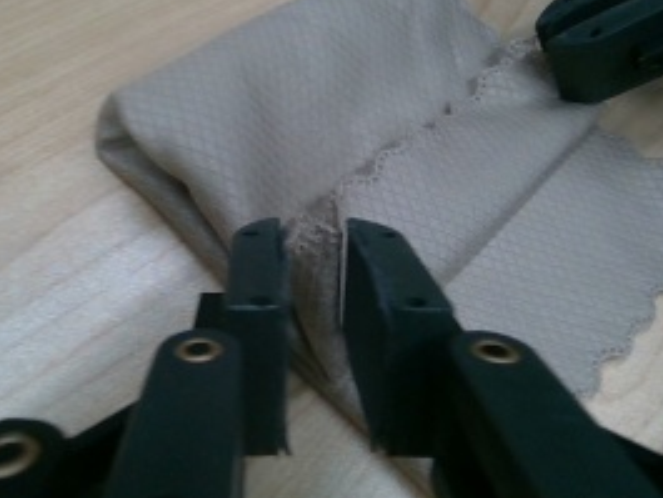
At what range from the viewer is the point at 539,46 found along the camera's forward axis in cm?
18.0

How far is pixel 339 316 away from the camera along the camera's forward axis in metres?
0.097

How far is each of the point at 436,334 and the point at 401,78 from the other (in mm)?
107

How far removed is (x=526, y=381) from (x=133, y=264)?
8.7 cm

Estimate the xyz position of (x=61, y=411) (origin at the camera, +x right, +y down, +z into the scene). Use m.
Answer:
(-0.054, 0.032, 0.102)

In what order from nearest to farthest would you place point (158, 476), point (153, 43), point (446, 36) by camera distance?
point (158, 476), point (153, 43), point (446, 36)

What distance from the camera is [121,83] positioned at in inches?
5.52

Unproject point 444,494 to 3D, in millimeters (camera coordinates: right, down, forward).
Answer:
(14, 31, 72)

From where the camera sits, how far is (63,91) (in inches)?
5.29

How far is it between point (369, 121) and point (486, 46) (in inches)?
2.33

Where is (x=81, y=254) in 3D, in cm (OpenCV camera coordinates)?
(-5.7, 0.1, 11.7)

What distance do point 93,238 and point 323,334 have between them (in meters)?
0.060

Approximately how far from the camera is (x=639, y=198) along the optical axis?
16.9 centimetres

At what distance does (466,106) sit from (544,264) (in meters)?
0.053

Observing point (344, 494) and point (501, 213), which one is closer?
point (344, 494)

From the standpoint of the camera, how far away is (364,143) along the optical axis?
0.144 metres

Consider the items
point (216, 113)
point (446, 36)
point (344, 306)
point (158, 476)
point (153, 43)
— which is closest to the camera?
point (158, 476)

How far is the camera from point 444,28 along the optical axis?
0.573 feet

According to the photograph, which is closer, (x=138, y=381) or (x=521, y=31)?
(x=138, y=381)

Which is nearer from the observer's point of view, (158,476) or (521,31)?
(158,476)

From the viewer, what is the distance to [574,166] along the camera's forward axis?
16.8 cm

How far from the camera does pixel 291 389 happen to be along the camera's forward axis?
11.0cm
